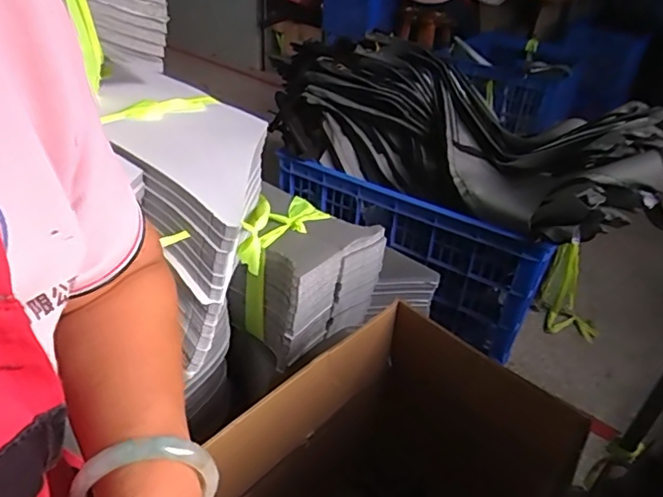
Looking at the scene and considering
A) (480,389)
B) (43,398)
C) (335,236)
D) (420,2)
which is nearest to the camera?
(43,398)

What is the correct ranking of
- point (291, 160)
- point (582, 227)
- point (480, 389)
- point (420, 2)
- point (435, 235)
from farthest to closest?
point (420, 2)
point (291, 160)
point (435, 235)
point (582, 227)
point (480, 389)

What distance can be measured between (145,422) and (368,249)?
70.6cm

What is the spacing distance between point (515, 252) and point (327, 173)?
0.558m

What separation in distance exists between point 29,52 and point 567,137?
4.415 feet

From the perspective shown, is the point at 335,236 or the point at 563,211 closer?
the point at 335,236

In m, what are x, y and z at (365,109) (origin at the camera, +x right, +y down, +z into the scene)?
(0.101, -0.410, 1.484)

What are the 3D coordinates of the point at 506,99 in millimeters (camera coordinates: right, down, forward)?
(819, -696, 2329)

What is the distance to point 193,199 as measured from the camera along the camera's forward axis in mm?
658

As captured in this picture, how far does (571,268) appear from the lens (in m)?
1.493

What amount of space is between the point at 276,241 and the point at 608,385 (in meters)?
1.076

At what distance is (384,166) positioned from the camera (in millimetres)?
1473

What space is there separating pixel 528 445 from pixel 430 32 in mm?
2228

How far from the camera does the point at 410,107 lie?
4.839ft

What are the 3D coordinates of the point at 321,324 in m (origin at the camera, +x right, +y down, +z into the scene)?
(-0.017, 0.146, 0.976)

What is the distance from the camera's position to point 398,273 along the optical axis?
1.188 metres

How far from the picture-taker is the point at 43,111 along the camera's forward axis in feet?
0.654

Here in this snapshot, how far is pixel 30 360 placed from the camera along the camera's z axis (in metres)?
0.167

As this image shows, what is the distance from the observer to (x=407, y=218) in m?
1.371

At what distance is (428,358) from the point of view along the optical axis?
86.9cm

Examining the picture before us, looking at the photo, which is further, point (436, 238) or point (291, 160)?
point (291, 160)

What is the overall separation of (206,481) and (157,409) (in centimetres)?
4.7

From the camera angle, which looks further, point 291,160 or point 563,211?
point 291,160
